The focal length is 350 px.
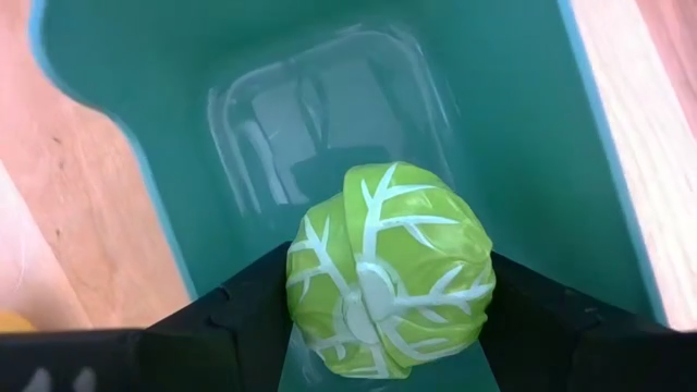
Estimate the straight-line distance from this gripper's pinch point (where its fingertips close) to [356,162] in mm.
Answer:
38

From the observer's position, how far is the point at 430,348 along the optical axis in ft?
0.239

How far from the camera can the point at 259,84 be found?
0.124 m

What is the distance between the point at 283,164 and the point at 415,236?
0.071m

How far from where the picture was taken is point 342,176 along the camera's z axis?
128 mm

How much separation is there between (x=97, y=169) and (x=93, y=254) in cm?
3.2

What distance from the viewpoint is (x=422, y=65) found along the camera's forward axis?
12.4 cm

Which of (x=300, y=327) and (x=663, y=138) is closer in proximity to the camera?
(x=300, y=327)

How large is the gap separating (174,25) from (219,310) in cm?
7.6

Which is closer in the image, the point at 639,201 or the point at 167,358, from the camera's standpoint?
the point at 167,358

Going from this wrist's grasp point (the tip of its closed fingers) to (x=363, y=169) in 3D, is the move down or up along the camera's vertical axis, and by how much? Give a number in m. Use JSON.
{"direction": "up", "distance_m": 0.026}

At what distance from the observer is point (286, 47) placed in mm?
122

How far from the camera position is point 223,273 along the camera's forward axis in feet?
0.361

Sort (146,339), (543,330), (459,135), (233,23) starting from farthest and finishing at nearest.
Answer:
(459,135), (233,23), (543,330), (146,339)

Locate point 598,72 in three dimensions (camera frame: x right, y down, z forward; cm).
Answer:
(9.1, -4.7, 12.9)

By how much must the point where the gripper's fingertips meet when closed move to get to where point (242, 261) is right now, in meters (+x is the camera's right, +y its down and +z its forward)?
(-0.048, 0.003, 0.014)

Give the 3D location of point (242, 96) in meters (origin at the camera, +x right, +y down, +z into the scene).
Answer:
(-0.039, -0.036, 0.124)

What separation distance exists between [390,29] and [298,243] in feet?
0.275

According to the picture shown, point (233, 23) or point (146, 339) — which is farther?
point (233, 23)

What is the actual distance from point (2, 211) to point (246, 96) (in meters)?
0.101

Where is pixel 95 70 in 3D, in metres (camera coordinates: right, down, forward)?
(-0.057, -0.029, 0.077)

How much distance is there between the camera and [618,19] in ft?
0.419

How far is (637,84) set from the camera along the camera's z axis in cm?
12.9

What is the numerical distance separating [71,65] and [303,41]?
70 mm

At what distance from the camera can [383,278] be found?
0.227 ft

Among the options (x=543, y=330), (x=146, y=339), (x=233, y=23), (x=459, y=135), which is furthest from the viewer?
(x=459, y=135)

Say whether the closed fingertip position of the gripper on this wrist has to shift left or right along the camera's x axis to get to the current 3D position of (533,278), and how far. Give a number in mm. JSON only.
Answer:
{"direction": "right", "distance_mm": 31}
